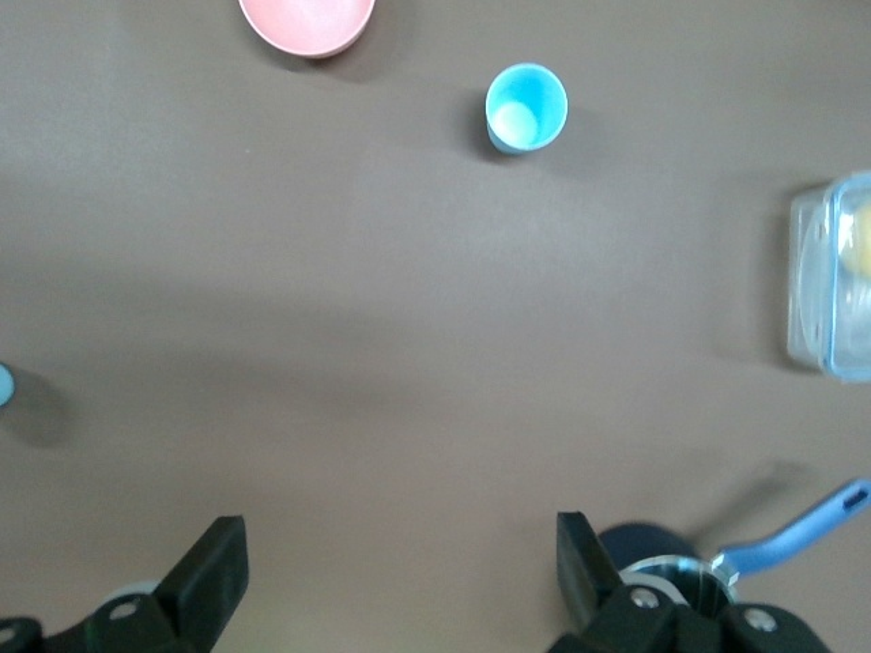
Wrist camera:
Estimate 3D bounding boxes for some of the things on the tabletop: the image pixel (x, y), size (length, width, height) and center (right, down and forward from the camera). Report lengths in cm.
1. light blue object: [526, 104]; [7.7, 7.6, 6.3]; [8.8, -22.0, 54.0] cm

